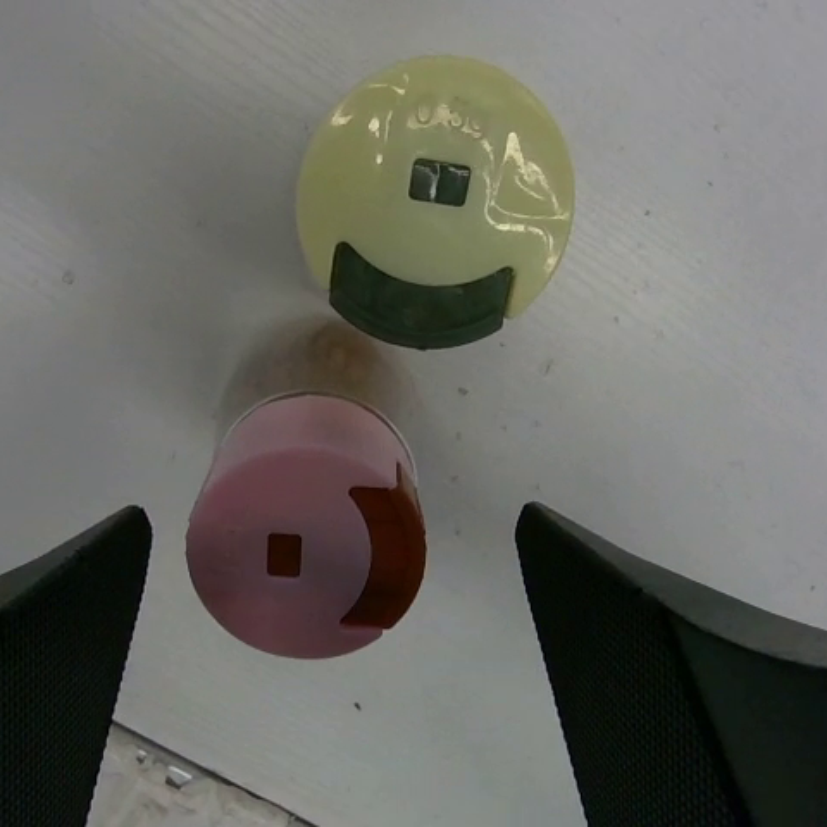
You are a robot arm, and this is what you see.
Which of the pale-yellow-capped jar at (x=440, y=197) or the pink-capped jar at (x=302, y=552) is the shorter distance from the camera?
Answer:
pale-yellow-capped jar
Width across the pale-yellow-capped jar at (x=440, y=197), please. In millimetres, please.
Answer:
45
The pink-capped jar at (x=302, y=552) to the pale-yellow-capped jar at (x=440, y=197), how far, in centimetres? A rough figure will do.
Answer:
7
